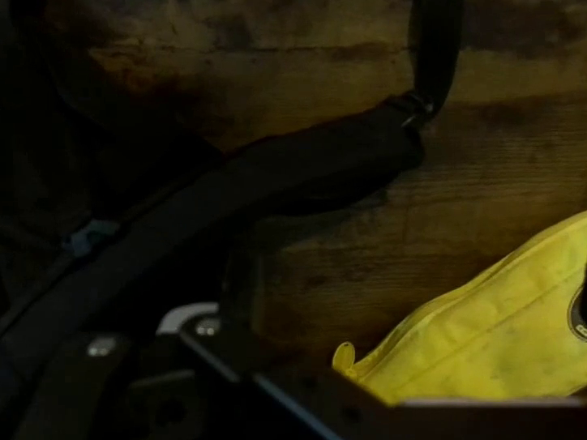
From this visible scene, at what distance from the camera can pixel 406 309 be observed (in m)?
0.35

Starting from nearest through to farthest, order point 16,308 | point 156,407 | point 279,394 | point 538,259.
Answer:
point 279,394
point 156,407
point 16,308
point 538,259

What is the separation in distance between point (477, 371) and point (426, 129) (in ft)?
0.43

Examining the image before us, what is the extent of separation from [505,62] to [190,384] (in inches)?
10.08

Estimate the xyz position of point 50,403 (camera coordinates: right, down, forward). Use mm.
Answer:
(-37, 28, 93)

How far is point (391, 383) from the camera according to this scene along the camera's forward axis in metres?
0.31

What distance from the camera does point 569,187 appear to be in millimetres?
326

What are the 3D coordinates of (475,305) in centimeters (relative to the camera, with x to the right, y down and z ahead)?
(9.5, 4.5, 30.8)

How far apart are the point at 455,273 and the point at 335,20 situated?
0.512 ft

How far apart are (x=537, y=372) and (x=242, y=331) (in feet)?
0.76

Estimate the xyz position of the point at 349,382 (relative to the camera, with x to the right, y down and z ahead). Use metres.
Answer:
(0.009, 0.025, 0.092)

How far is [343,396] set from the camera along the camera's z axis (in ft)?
0.29

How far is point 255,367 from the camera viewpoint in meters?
0.10

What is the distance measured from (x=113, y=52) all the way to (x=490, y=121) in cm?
19.8

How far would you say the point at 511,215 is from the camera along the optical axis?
0.33m

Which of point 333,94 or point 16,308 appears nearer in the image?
point 16,308

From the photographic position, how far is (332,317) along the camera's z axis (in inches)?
13.70

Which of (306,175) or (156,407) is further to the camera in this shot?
(306,175)

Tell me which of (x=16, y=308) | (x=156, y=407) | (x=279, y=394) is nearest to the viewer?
(x=279, y=394)

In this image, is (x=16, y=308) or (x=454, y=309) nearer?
(x=16, y=308)

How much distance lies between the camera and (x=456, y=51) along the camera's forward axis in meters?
0.29

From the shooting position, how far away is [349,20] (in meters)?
0.30

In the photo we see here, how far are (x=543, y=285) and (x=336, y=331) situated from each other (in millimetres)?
119
